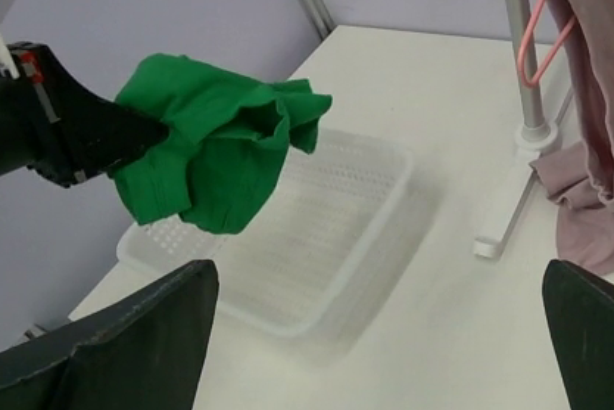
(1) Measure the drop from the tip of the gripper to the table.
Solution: 43.4 cm
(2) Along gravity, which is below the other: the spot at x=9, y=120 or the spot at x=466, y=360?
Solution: the spot at x=466, y=360
